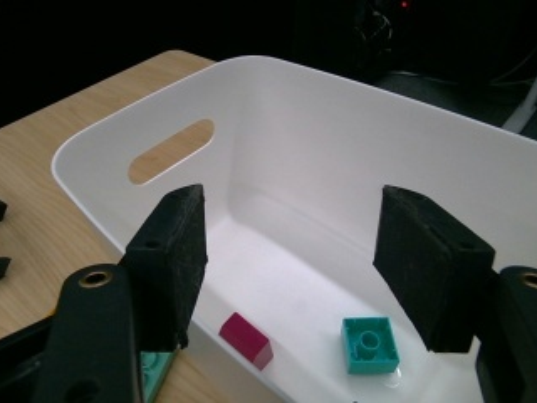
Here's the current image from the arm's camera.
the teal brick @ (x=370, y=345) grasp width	3 centimetres.
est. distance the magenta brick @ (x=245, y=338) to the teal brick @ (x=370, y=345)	9 centimetres.
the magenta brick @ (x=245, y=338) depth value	24 centimetres.
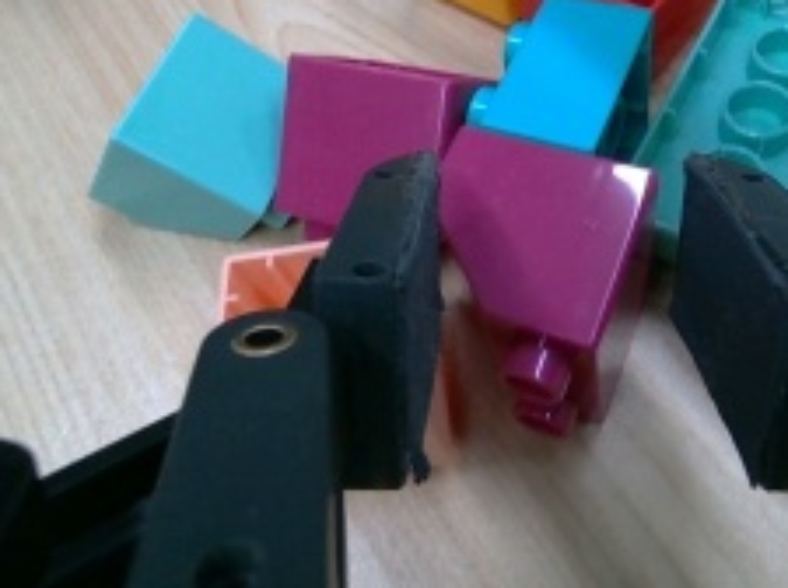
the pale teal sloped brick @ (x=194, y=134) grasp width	3 centimetres.
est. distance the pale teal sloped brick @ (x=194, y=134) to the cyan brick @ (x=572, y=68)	7 centimetres.
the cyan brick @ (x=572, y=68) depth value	12 centimetres.
